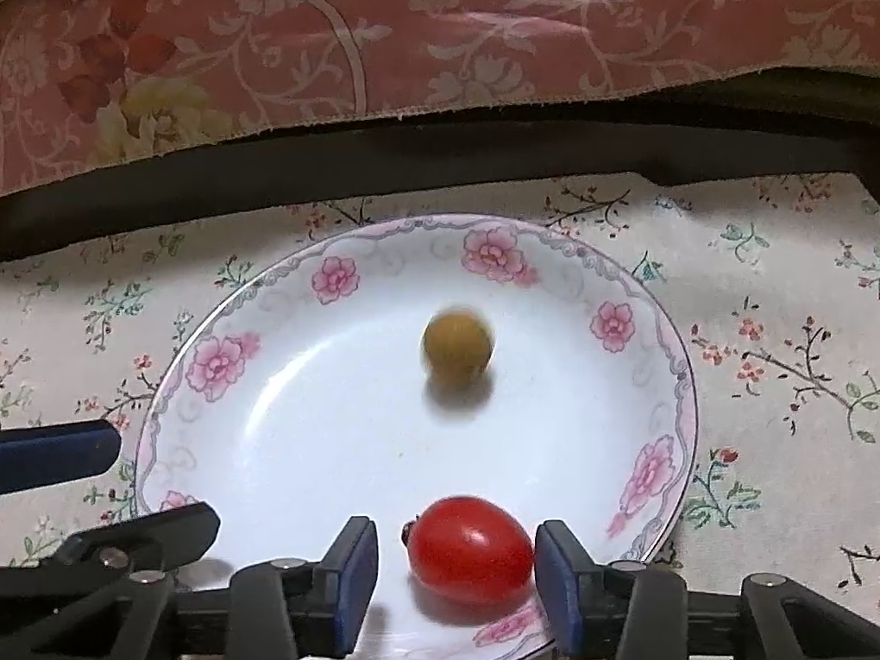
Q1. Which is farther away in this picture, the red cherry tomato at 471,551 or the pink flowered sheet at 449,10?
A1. the pink flowered sheet

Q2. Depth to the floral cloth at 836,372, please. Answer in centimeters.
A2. roughly 21.3 centimeters

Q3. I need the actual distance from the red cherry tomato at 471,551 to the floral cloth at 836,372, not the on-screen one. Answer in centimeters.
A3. roughly 15.8 centimeters

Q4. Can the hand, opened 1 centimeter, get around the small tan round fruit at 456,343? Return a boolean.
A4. false

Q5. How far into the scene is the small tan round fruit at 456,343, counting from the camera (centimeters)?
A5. roughly 21.7 centimeters

